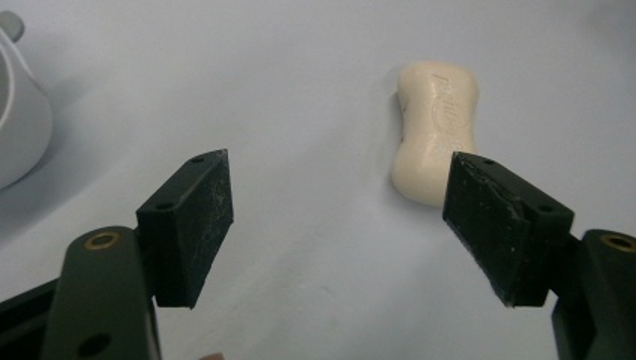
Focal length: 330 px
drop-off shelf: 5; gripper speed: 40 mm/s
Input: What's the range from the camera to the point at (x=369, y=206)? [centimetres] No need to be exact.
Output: 19 cm
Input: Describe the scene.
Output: A cream-colored bar with a narrowed middle lies on a pale, smooth surface. Two dark gripper jaws reach in from the lower left and right. Part of a white, rounded object shows at the left edge.
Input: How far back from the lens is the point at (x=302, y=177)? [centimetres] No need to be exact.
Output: 20 cm
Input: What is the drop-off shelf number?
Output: Shelf 5
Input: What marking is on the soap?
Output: It has lettering pressed into its surface.
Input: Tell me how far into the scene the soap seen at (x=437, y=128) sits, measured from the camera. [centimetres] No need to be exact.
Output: 18 cm
